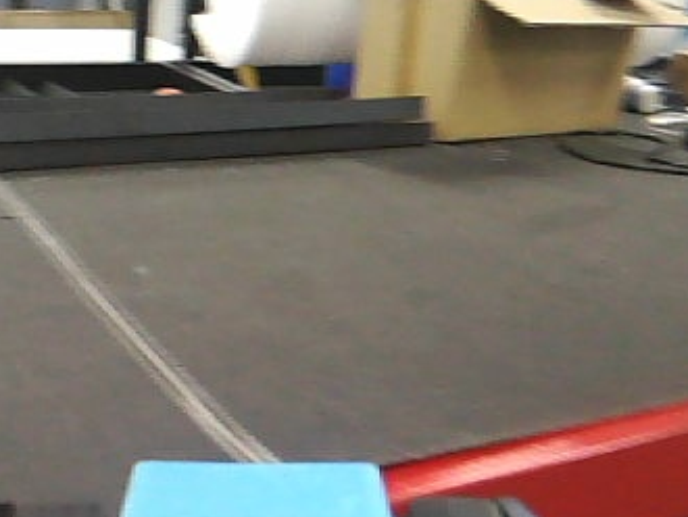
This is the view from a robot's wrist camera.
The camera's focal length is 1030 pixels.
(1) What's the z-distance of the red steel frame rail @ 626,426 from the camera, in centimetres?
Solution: 84.0 centimetres, roughly.
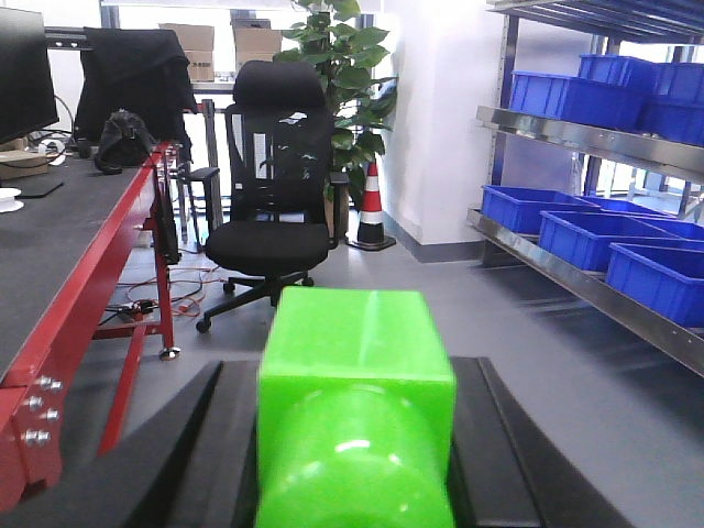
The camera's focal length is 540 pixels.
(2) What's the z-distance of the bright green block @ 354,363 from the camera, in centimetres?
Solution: 8.6 centimetres, roughly.
